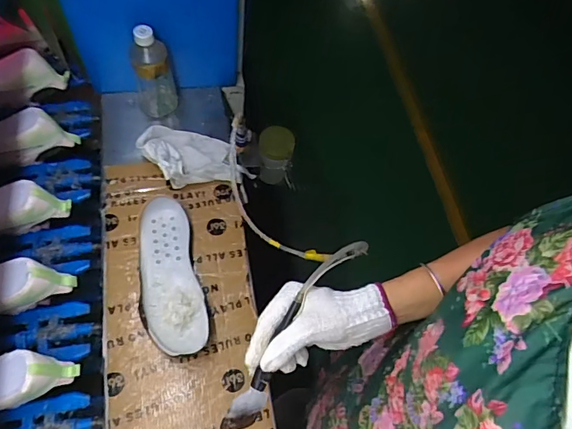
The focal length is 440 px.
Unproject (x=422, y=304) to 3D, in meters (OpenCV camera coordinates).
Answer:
(0.141, 0.093, 0.452)

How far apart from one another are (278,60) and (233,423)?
494 mm

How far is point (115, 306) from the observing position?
2.218 feet

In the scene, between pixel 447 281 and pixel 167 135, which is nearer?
pixel 447 281

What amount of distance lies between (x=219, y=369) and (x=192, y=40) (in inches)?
24.05

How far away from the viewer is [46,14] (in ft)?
2.372

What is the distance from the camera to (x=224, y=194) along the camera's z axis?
77.5 cm

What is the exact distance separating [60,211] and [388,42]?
602mm

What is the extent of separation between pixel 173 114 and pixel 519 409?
2.474ft

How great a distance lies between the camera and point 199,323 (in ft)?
2.121

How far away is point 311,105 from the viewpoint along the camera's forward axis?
81.2cm

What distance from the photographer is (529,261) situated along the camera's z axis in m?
0.276

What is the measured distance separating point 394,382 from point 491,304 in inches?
7.32

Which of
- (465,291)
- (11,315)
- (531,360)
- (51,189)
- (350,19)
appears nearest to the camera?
(531,360)

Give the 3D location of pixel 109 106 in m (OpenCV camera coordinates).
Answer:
(-0.336, -0.206, 0.833)

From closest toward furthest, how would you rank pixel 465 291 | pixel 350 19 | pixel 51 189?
pixel 465 291 → pixel 350 19 → pixel 51 189

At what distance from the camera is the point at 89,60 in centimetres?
82.3

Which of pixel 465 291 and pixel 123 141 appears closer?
pixel 465 291

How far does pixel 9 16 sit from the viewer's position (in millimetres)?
731

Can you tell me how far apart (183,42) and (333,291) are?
0.620 meters

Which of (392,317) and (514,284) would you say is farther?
(392,317)

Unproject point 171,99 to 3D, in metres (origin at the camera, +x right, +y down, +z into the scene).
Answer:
(-0.221, -0.221, 0.845)

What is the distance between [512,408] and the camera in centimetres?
23.2
